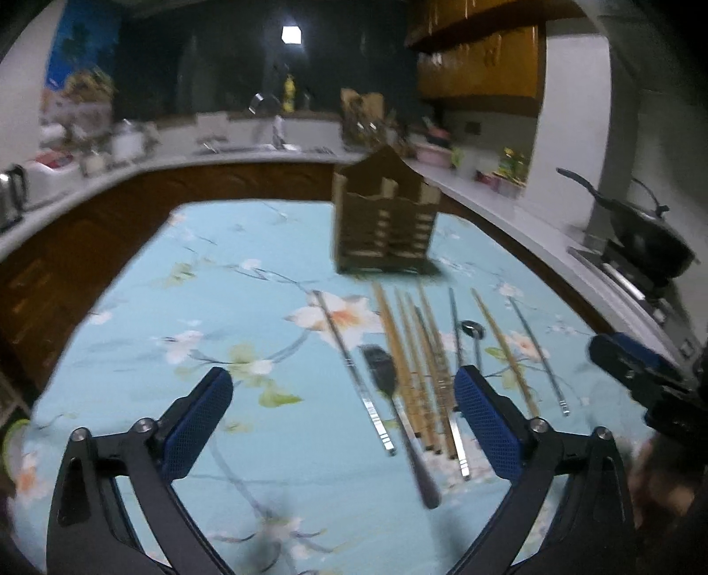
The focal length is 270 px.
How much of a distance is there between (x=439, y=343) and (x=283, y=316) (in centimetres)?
18.7

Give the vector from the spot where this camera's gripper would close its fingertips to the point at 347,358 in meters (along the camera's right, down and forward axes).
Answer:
(0.007, 0.035, 0.145)

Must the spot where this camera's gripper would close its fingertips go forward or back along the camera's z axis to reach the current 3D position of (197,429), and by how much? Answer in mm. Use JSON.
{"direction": "back", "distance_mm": 57}

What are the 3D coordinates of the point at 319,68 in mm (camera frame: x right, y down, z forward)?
(-159, -1678, 1556)

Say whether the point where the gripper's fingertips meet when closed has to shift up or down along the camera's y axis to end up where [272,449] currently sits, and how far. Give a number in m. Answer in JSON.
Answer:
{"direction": "down", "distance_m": 0.089}

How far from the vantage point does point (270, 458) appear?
175mm

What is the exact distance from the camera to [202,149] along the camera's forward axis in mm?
1580

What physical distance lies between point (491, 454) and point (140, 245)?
1.726 m

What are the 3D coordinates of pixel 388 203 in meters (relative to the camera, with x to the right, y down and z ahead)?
(0.068, -0.123, 0.372)

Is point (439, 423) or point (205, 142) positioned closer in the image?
point (439, 423)

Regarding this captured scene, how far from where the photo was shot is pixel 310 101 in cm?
166.9

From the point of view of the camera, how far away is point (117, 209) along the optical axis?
3.246ft

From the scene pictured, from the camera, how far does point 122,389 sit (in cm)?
18.9

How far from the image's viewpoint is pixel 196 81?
1.423 m

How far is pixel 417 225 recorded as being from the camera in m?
0.399

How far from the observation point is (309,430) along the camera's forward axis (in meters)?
0.202

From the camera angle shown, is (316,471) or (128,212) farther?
(128,212)

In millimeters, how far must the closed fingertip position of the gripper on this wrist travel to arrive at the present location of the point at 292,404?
119

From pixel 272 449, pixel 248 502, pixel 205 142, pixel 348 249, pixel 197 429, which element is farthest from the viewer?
pixel 205 142

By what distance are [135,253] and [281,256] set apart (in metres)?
1.303

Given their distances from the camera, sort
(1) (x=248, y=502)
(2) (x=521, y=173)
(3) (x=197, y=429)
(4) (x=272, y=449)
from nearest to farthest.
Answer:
(3) (x=197, y=429) < (1) (x=248, y=502) < (4) (x=272, y=449) < (2) (x=521, y=173)

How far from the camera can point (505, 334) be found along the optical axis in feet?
1.067

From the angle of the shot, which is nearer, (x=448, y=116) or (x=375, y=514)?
(x=375, y=514)

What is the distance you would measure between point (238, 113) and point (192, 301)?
1.880 metres

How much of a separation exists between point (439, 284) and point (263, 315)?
0.900ft

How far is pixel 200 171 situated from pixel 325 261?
1227 millimetres

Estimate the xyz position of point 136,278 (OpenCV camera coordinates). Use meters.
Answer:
(-0.321, -0.018, 0.341)
